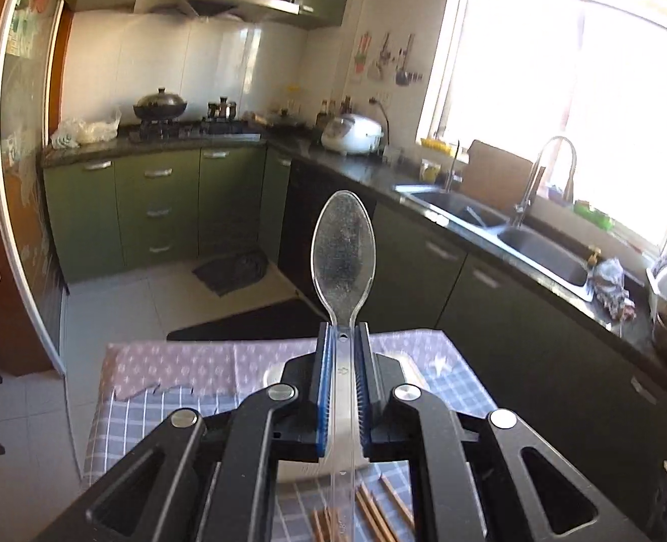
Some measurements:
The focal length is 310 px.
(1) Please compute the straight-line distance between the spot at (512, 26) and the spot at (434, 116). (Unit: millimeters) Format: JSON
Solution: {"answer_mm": 709}
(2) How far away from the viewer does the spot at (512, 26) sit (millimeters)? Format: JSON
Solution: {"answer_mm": 994}
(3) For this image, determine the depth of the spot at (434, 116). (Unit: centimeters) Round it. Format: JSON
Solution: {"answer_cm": 148}
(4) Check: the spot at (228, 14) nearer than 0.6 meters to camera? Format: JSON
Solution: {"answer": false}
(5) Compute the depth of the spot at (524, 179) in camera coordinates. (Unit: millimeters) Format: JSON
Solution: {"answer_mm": 1088}
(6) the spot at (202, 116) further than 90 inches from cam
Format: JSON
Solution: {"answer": false}
